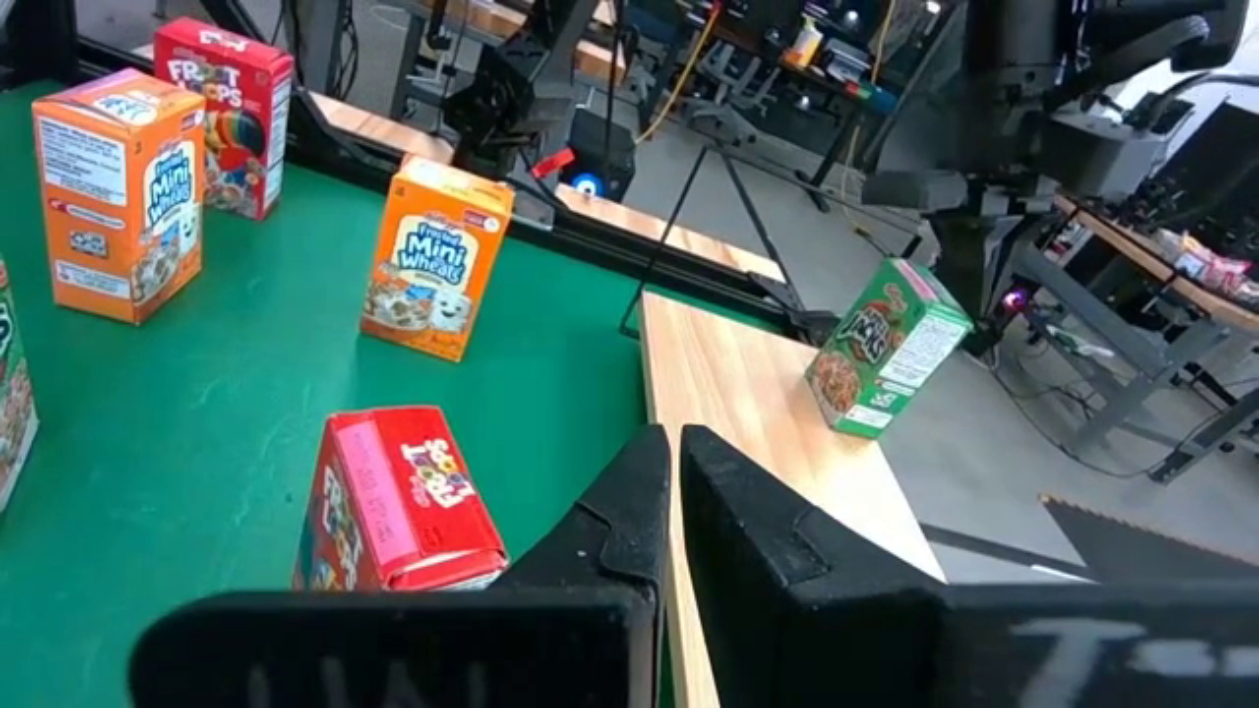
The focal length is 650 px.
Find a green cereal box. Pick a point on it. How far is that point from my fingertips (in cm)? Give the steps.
Where the fingertips would meet: pixel (689, 459), depth ≈ 10.9 cm
Green cereal box: pixel (901, 327), depth ≈ 44.8 cm
Forward = object depth − fingertip depth = 44.8 − 10.9 = 33.9 cm
Right of the fingertips ≈ 18.2 cm
Down from the fingertips ≈ -3.4 cm
Straight-line distance = √(forward² + right² + down²) = √(33.9² + 18.2² + (-3.4)²) = 38.6 cm
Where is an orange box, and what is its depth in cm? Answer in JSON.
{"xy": [120, 134], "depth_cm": 30.5}
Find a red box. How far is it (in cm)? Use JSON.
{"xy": [400, 533], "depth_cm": 19.6}
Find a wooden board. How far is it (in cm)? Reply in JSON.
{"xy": [722, 370], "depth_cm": 50.6}
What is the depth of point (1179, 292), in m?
2.448
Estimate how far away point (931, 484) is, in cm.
205.2
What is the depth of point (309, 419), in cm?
36.4
